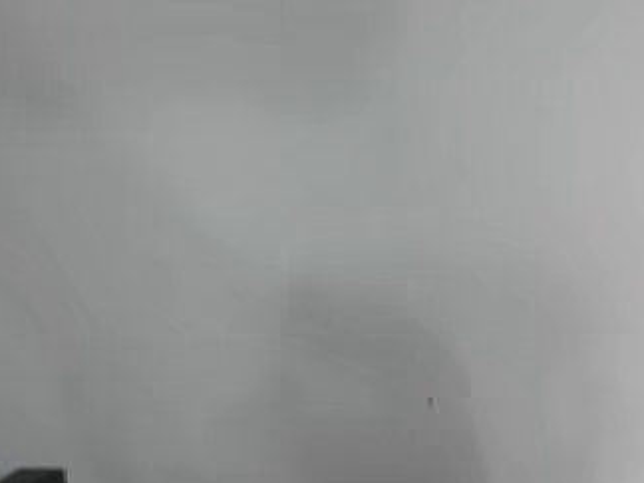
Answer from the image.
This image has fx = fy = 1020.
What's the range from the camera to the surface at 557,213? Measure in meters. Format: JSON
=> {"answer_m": 0.282}
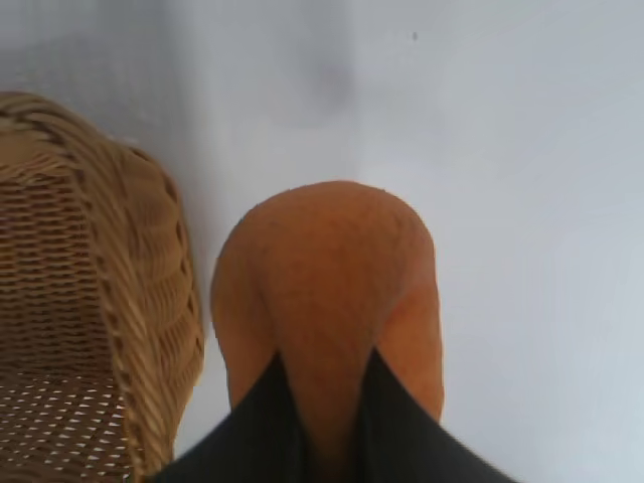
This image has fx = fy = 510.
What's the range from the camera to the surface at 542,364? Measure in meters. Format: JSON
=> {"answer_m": 0.254}
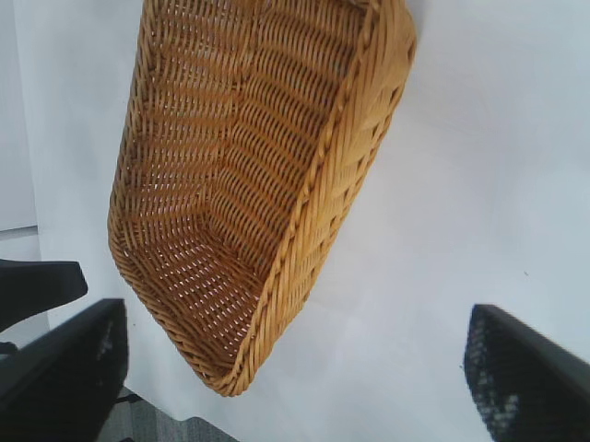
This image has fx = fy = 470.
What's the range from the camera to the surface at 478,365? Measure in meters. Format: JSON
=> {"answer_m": 0.115}
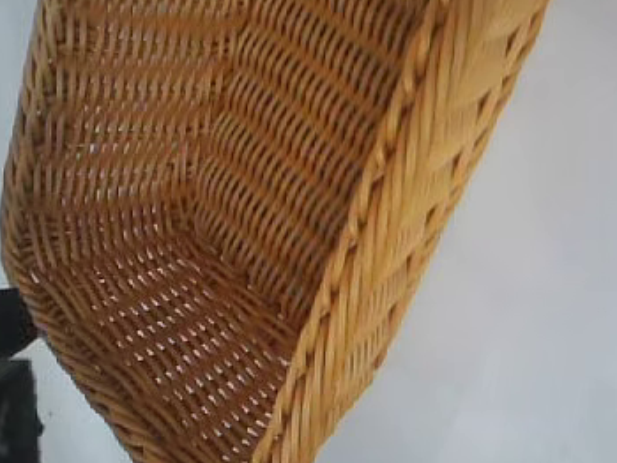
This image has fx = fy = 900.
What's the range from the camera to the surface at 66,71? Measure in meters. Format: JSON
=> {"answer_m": 0.359}
